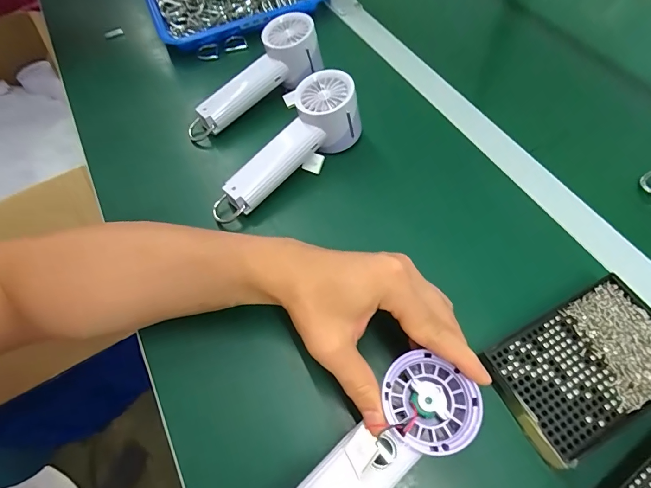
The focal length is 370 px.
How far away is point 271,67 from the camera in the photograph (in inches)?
16.87

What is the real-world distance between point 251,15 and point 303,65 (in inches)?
6.11

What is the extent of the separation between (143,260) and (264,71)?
0.876ft

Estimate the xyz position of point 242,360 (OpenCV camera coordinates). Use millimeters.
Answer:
(-71, 101, 316)

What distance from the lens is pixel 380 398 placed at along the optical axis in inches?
9.33

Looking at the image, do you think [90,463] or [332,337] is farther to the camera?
[90,463]

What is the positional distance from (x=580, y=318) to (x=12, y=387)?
1.861 feet

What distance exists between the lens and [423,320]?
234mm

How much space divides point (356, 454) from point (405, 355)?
0.069 m

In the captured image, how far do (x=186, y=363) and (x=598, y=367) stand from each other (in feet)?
1.076

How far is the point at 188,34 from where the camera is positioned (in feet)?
1.662

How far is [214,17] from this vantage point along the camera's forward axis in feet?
1.719

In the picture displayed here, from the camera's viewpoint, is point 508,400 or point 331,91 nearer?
point 508,400

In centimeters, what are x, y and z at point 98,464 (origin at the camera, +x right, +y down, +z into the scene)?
(-25.0, 24.2, 40.3)

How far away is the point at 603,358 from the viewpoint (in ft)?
0.917

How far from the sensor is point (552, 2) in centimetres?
75.4

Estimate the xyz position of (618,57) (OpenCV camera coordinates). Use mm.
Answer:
(677, -432, 847)

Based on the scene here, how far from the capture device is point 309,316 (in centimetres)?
23.5

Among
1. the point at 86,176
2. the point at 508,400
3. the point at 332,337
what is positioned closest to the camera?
the point at 332,337

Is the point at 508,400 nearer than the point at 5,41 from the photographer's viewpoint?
Yes

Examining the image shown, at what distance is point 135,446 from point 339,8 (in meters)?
0.632

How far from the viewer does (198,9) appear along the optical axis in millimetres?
521

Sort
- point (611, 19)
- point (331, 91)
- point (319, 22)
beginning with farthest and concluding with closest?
point (611, 19), point (319, 22), point (331, 91)
